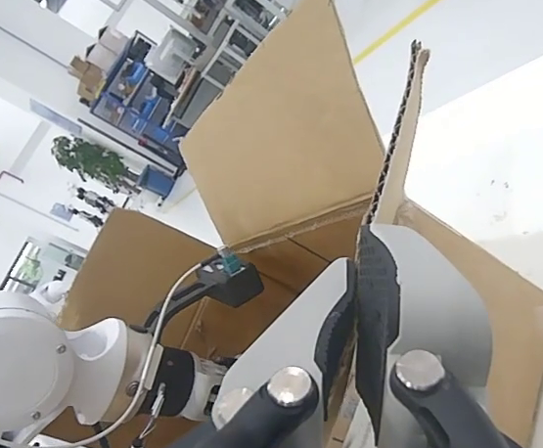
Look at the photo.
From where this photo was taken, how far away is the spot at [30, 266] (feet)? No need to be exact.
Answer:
24 ft.
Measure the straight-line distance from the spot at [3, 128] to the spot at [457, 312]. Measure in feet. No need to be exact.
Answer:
27 ft.
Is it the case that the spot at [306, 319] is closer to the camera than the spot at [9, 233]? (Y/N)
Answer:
Y.
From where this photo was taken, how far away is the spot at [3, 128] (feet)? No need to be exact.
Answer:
24 ft.
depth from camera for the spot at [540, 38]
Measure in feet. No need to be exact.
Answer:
5 ft.
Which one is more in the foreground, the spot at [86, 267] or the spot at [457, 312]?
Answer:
The spot at [457, 312].
